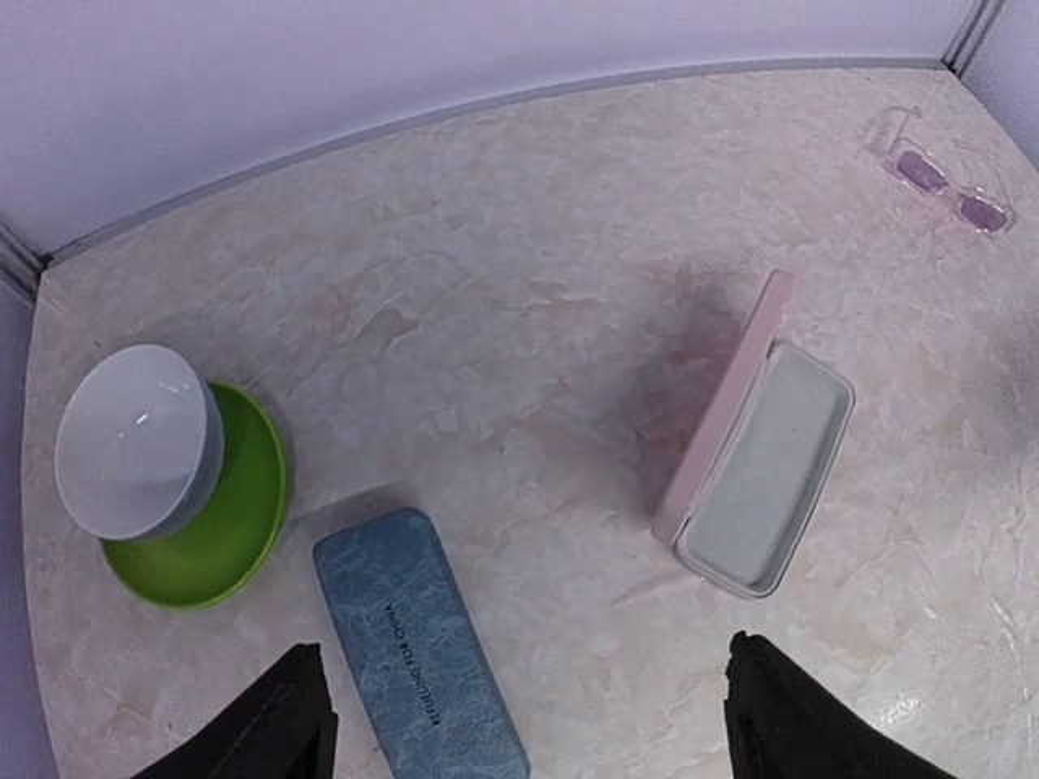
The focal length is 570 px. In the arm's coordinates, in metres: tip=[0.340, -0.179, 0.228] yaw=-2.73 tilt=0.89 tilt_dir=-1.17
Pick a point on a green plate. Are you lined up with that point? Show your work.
Green plate: pixel (182, 572)
Going straight down, the gripper lands at: (524, 650)
Error right in the picture ≈ -0.214 m
Error up in the picture ≈ 0.035 m
Picture right, in the arm's axes = (cos(yaw), sin(yaw)) = (cos(-2.73), sin(-2.73)) = (-0.916, -0.400)
Picture up, in the arm's axes = (-sin(yaw), cos(yaw)) = (0.400, -0.916)
Move = error right × picture right + error up × picture up = -0.214 × (-0.916, -0.400) + 0.035 × (0.400, -0.916) = (0.210, 0.054) m
Goal = tip + move = (0.340, -0.179) + (0.210, 0.054) = (0.550, -0.125) m
Distance to move = √(0.210² + 0.054²) = 0.217 m
Lined up (within 0.02 m)? 0.217 ≥ 0.02, so no
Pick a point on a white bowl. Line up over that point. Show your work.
White bowl: pixel (138, 450)
Going straight down, the gripper lands at: (524, 650)
Error right in the picture ≈ -0.248 m
Error up in the picture ≈ 0.108 m
Picture right, in the arm's axes = (cos(yaw), sin(yaw)) = (cos(-2.73), sin(-2.73)) = (-0.916, -0.400)
Picture up, in the arm's axes = (-sin(yaw), cos(yaw)) = (0.400, -0.916)
Move = error right × picture right + error up × picture up = -0.248 × (-0.916, -0.400) + 0.108 × (0.400, -0.916) = (0.270, 0.000) m
Goal = tip + move = (0.340, -0.179) + (0.270, 0.000) = (0.610, -0.179) m
Distance to move = √(0.270² + 0.000²) = 0.270 m
Lined up already (within 0.02 m)? 0.270 ≥ 0.02, so no
